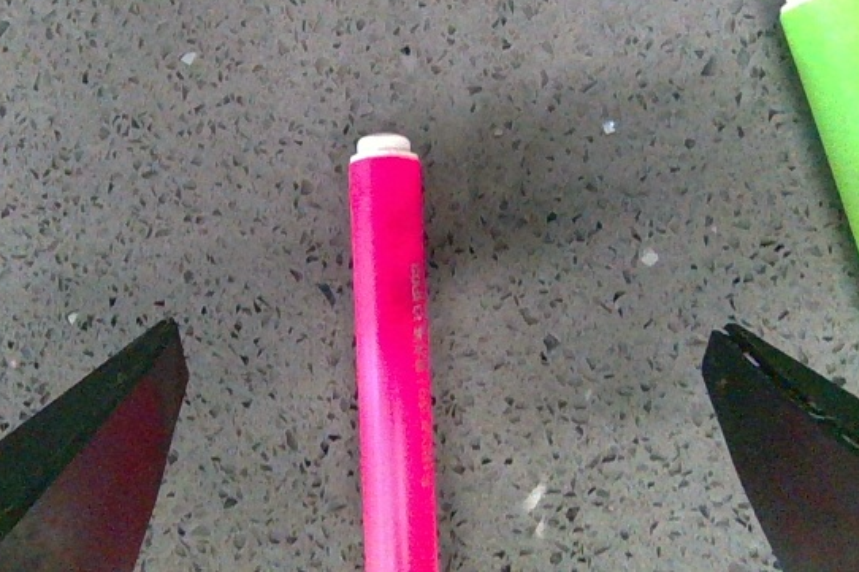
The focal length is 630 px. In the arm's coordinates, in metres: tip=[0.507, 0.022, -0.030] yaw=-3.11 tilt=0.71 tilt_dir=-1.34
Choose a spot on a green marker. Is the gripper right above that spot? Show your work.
Green marker: pixel (839, 111)
Going straight down, the gripper lands at: (444, 331)
Gap right in the picture ~ 0.078 m
Gap up in the picture ~ 0.045 m
Picture right, in the arm's axes = (cos(yaw), sin(yaw)) = (cos(-3.11), sin(-3.11)) = (-1.000, -0.032)
Picture up, in the arm's axes = (-sin(yaw), cos(yaw)) = (0.032, -1.000)
Move = gap right * picture right + gap up * picture up = 0.078 * (-1.000, -0.032) + 0.045 * (0.032, -1.000) = (-0.077, -0.047) m
Target = tip + move = (0.507, 0.022) + (-0.077, -0.047) = (0.430, -0.025) m
Length of the move = sqrt((-0.077)**2 + (-0.047)**2) = 0.090 m
Lined up (within 0.02 m)? 0.090 >= 0.02, so no
